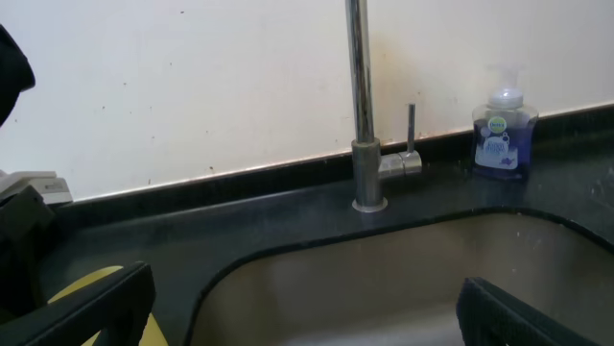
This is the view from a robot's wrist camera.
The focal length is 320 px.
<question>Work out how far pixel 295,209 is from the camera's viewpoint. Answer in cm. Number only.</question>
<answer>47.8</answer>
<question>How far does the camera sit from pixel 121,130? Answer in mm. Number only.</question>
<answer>483</answer>
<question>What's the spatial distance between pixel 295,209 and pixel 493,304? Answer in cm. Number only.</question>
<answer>40.3</answer>
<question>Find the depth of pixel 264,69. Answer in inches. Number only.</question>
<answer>18.4</answer>
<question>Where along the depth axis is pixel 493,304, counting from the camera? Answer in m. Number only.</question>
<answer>0.080</answer>
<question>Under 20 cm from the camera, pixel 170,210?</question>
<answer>no</answer>
